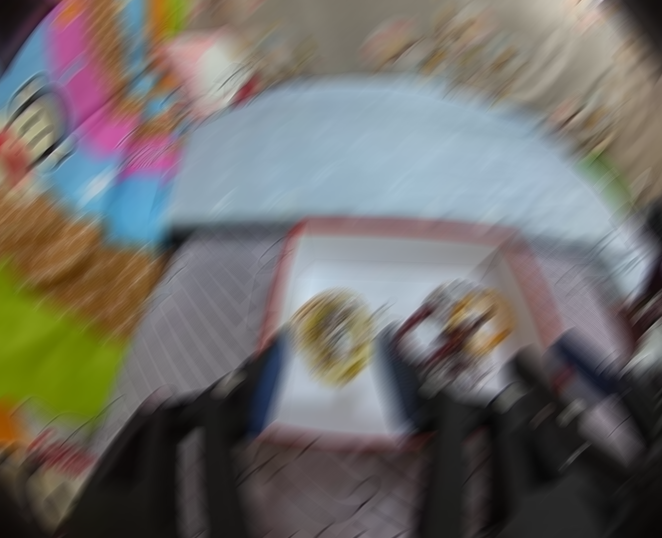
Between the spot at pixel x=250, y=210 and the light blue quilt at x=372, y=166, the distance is eight inches.
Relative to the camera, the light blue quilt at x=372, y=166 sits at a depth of fourteen inches.
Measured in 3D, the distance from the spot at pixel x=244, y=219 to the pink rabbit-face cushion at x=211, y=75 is twenty-five inches.
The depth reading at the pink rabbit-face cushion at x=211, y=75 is twenty-one inches.
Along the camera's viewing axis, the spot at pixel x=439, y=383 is three inches out.
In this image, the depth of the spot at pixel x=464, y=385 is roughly seven inches.
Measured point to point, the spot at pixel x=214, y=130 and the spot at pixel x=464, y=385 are twenty-eight inches apart.
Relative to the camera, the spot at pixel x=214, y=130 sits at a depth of twenty-one inches.
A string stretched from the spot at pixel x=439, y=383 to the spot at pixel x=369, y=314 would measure seven inches.
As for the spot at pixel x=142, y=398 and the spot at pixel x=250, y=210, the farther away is the spot at pixel x=250, y=210.
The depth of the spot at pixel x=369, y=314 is ten inches.
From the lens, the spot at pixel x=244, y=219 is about twelve inches away.
